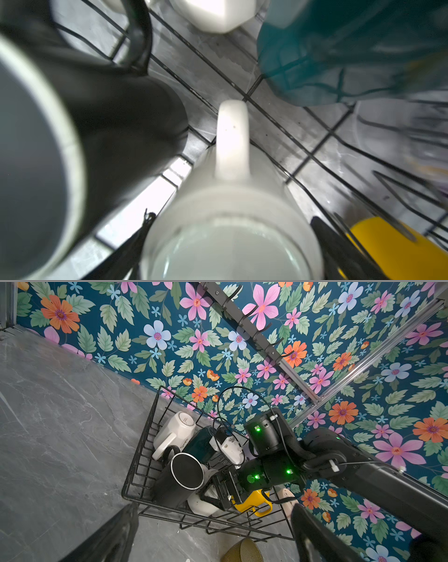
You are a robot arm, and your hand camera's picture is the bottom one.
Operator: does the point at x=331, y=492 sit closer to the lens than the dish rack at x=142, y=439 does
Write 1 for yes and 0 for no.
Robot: 0
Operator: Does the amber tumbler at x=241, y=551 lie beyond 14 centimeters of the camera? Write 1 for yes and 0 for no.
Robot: 1
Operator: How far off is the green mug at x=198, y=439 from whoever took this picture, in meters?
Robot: That's 0.439 meters.
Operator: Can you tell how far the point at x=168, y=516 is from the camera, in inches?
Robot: It's about 14.3 inches away.
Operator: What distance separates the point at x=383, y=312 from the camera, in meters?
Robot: Roughly 0.640 meters.
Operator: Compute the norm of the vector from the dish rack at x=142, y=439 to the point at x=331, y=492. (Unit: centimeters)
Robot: Roughly 85.5 centimeters.
